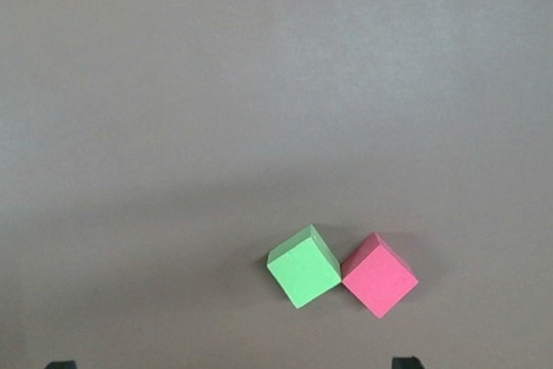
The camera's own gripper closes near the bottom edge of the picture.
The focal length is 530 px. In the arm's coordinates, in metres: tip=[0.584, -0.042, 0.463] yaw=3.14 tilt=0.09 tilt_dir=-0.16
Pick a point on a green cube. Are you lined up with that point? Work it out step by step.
Green cube: pixel (303, 262)
Going straight down, the gripper lands at: (293, 184)
Offset right in the image ≈ 0.013 m
Offset up in the image ≈ -0.078 m
Image right, in the arm's axes = (cos(yaw), sin(yaw)) = (cos(3.14), sin(3.14)) = (-1.000, 0.002)
Image up, in the arm's axes = (-sin(yaw), cos(yaw)) = (-0.002, -1.000)
Move = offset right × image right + offset up × image up = 0.013 × (-1.000, 0.002) + (-0.078) × (-0.002, -1.000) = (-0.013, 0.078) m
Target = tip + move = (0.584, -0.042) + (-0.013, 0.078) = (0.571, 0.036) m
Distance to move = √((-0.013)² + 0.078²) = 0.079 m
Lined up (within 0.02 m)? 0.079 ≥ 0.02, so no
